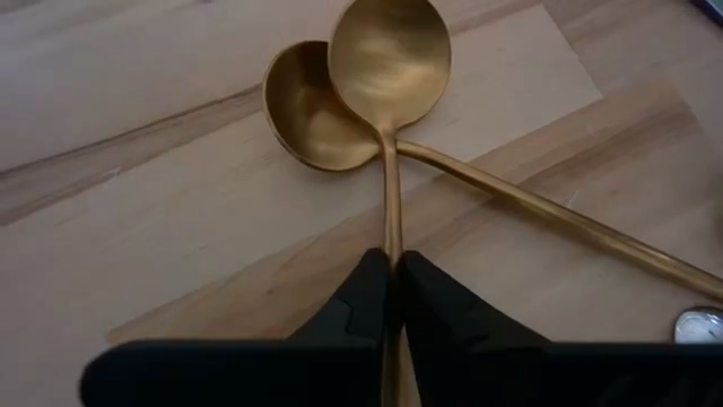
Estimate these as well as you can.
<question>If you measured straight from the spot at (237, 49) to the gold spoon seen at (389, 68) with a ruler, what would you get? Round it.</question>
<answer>It comes to 0.05 meters.</answer>
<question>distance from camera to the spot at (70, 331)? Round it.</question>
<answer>The spot at (70, 331) sits about 0.10 meters away.</answer>
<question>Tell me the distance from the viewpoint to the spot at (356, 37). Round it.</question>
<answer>Roughly 0.10 meters from the viewpoint.</answer>
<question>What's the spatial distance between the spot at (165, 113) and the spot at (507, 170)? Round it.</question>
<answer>It's about 0.10 meters.</answer>
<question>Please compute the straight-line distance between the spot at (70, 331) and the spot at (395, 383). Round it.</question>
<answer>Close to 0.09 meters.</answer>
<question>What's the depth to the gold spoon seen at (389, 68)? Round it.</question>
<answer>Looks like 0.10 meters.</answer>
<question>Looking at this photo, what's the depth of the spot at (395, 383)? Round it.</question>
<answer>I'd say 0.10 meters.</answer>
